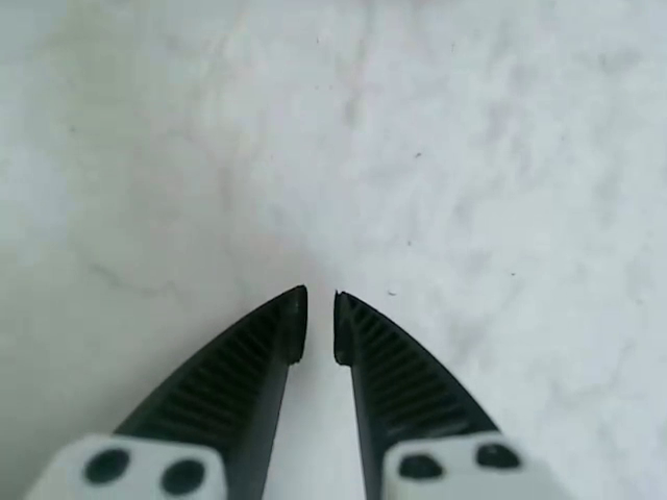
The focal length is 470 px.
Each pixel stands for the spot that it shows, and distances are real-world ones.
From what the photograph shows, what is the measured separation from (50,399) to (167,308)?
4.5 centimetres

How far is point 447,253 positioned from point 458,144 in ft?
0.124

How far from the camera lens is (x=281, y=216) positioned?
155mm

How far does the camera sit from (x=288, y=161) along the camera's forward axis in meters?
0.156

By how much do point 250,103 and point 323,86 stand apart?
0.99 inches

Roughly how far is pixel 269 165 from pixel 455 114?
0.066 m

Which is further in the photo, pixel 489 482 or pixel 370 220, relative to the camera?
pixel 370 220

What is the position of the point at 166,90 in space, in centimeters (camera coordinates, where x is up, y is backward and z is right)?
(5.3, -15.5, -5.8)

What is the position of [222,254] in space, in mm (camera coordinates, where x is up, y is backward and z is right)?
(-1, -153, -39)

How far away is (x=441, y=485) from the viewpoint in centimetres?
7.2

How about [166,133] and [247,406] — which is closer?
[247,406]

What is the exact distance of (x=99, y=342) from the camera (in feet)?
0.487

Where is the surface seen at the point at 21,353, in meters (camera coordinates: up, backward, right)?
(-0.032, -0.146, -0.100)

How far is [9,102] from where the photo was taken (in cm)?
14.9

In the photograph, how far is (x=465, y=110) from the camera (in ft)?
0.530

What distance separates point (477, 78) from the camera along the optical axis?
163 mm

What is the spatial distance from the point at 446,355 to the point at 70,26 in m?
0.165

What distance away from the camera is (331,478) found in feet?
0.497

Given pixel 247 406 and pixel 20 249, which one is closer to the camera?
pixel 247 406

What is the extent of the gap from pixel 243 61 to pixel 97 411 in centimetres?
12.2

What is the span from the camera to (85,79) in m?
0.154
